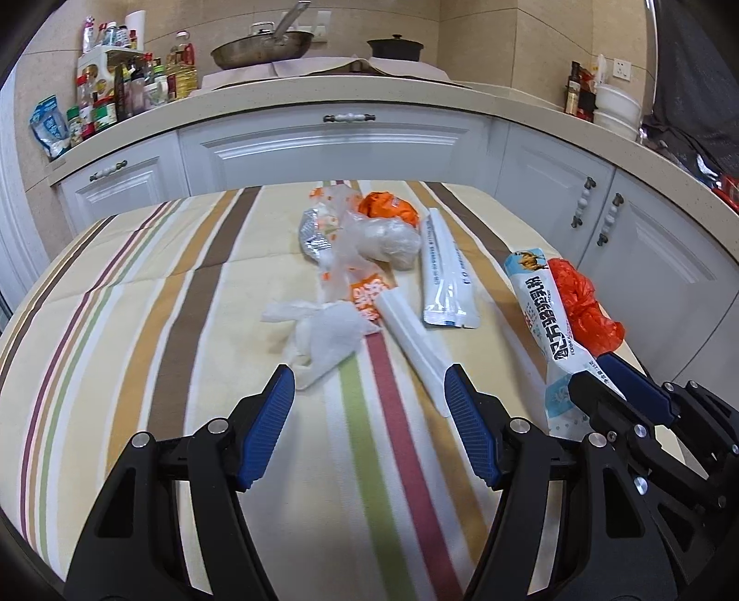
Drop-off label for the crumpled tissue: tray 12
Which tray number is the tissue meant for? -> Tray 12
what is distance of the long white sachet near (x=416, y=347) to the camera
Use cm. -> About 16.4 centimeters.
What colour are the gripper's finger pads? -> Dark blue
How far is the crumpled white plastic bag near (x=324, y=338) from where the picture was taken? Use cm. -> About 14.3 centimeters.
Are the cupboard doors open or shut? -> Shut
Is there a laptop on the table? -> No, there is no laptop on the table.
